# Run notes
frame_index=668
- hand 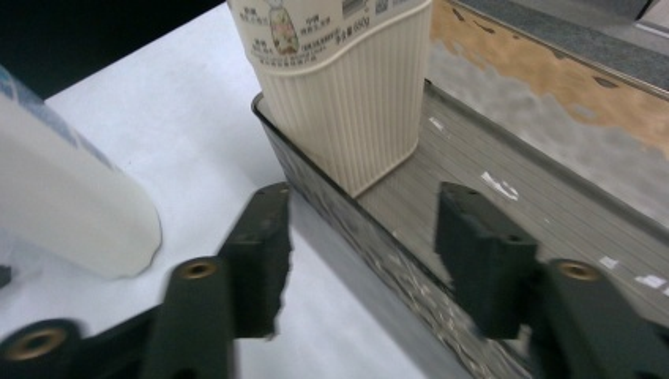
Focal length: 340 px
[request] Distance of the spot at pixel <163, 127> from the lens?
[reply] 311 mm.
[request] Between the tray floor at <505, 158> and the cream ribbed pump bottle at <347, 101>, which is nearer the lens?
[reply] The cream ribbed pump bottle.
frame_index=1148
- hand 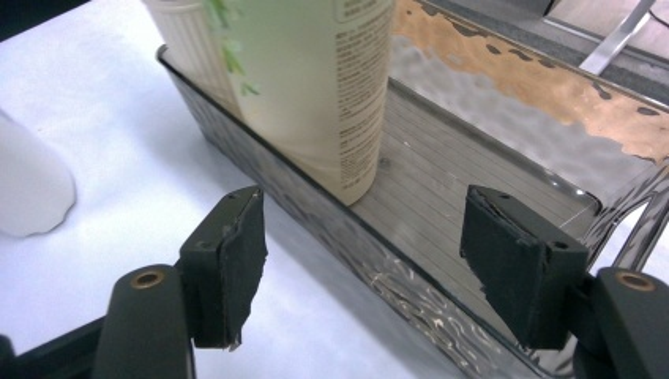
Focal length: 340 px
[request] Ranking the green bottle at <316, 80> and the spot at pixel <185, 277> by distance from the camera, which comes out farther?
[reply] The green bottle at <316, 80>.
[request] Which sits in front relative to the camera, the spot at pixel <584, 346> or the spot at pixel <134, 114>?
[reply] The spot at pixel <584, 346>.
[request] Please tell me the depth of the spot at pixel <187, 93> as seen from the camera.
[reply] 213 mm.
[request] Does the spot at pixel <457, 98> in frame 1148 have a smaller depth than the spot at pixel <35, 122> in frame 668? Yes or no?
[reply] No.
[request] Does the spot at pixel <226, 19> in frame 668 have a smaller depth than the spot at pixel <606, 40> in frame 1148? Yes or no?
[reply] Yes.
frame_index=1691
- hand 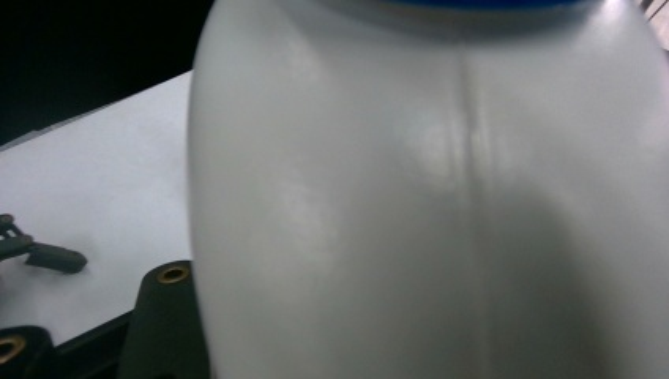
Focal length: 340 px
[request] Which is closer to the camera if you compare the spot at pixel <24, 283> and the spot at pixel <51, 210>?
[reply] The spot at pixel <24, 283>.
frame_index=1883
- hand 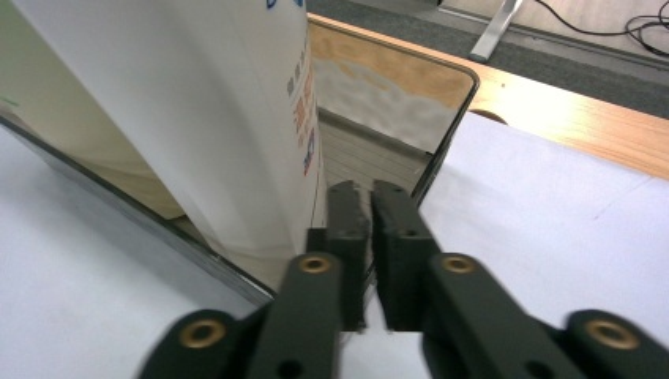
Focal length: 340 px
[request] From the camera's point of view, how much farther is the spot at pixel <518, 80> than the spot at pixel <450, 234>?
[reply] 98 mm.
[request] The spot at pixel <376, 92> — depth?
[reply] 232 mm.
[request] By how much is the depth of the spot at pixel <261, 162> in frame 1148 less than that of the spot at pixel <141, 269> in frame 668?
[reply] 42 mm.
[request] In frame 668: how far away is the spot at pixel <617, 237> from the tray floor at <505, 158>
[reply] 81 mm.
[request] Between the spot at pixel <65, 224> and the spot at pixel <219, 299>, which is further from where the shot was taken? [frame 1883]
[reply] The spot at pixel <65, 224>.
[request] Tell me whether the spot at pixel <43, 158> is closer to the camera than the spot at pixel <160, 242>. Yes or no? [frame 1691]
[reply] No.
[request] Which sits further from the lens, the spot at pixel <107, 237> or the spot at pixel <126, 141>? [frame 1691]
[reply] The spot at pixel <126, 141>.
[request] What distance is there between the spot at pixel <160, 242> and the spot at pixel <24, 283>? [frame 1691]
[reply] 114 mm.
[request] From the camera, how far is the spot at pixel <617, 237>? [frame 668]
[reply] 205 mm.
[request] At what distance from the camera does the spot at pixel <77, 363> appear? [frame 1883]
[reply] 182 mm.
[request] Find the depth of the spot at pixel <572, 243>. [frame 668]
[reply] 207 mm.
